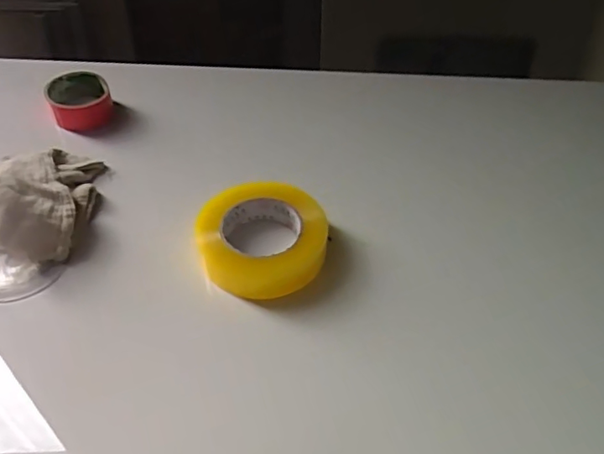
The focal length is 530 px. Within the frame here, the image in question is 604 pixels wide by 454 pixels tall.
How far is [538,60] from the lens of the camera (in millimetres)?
1092

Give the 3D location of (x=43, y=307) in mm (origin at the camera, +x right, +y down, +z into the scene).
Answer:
(-1118, 347, 2330)

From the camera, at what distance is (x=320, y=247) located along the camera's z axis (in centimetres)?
50.5

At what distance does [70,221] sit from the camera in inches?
21.17

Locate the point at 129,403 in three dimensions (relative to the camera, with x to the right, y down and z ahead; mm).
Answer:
(-816, 833, 2552)

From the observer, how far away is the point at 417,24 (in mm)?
1117

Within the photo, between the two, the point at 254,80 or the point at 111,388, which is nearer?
the point at 254,80

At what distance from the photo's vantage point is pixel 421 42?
113.2 centimetres

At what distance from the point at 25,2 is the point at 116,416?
6.460 ft

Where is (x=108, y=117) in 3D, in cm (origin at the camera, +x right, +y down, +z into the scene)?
(-25.2, -14.2, 69.8)

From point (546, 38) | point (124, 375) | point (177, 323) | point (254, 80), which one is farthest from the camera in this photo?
point (124, 375)

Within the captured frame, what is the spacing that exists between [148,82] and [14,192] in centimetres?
32.9

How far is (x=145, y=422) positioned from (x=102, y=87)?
2188 mm

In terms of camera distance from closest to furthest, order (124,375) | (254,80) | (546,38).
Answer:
(254,80), (546,38), (124,375)

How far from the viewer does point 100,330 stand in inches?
93.36

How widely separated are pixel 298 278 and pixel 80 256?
22.5 centimetres

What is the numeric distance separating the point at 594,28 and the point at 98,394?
2.436 metres

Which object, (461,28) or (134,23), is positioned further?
(134,23)

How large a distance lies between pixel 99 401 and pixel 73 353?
0.257m

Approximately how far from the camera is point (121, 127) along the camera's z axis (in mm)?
701

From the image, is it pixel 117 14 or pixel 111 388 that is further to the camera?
pixel 111 388

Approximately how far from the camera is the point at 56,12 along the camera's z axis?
1079 millimetres

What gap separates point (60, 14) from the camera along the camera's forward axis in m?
1.083
